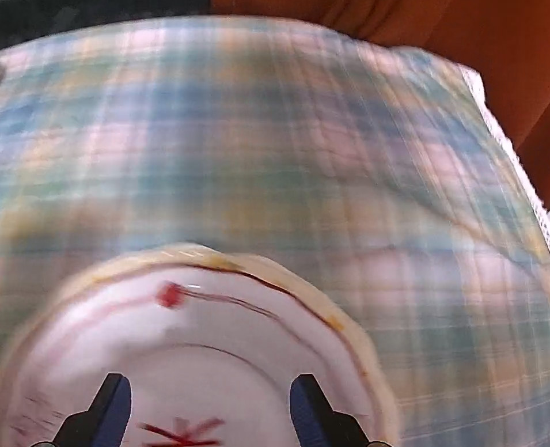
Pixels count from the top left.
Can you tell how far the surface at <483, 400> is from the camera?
8 inches
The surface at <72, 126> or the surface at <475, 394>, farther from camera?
the surface at <72, 126>
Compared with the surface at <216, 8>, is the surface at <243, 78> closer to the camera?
yep
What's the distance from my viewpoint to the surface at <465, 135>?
15 inches
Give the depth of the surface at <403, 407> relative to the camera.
7 inches
